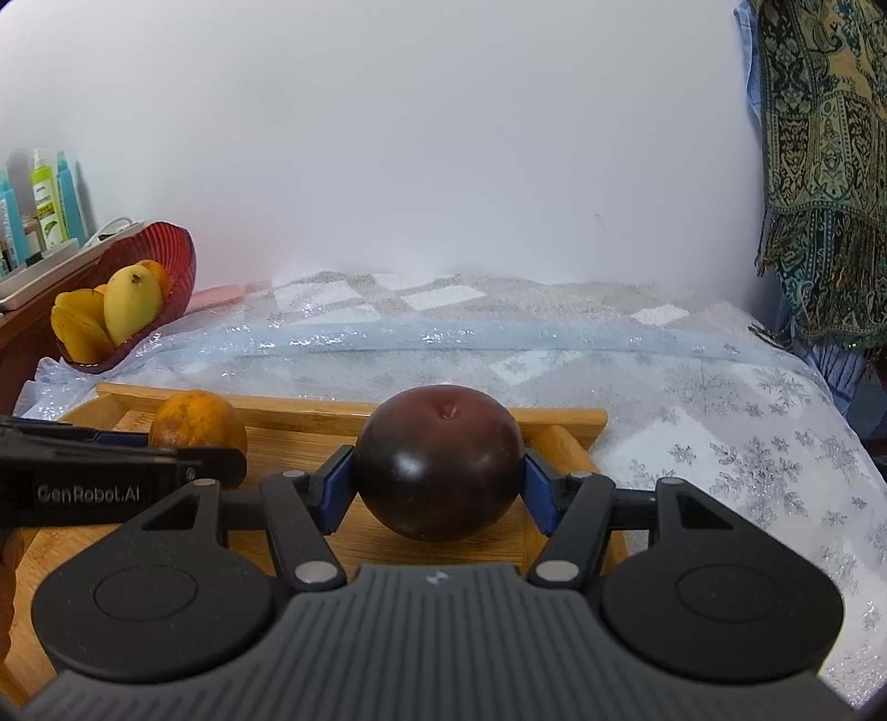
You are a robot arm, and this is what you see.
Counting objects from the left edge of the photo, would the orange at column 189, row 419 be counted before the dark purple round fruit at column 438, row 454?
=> Yes.
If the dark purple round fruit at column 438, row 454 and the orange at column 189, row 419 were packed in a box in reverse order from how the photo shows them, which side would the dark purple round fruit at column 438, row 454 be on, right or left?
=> Left.
